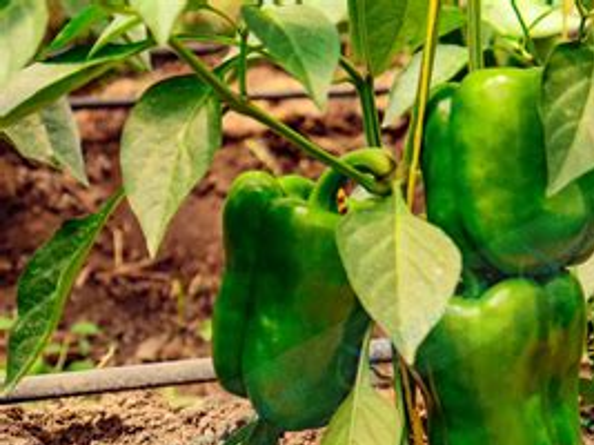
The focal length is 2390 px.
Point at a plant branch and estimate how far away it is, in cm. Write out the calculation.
Position in the image: (274, 121)
Edge pixels: (170, 45), (385, 194)
Size in the image = √((385 − 170)² + (194 − 45)²) = 262 px
True size ≈ 9.7 cm
Distance = focal length × true size / size in the image = 2390 × 9.7 / 262 = 88.5 cm
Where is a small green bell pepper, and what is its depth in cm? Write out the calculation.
Position in the image: (288, 297)
Edge pixels: (285, 428), (290, 176)
Size in the image = √((290 − 285)² + (428 − 176)²) = 252 px
True size ≈ 9.8 cm
Distance = focal length × true size / size in the image = 2390 × 9.8 / 252 = 92.9 cm
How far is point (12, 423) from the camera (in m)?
1.161
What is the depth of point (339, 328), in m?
0.926
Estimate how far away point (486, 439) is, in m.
0.926
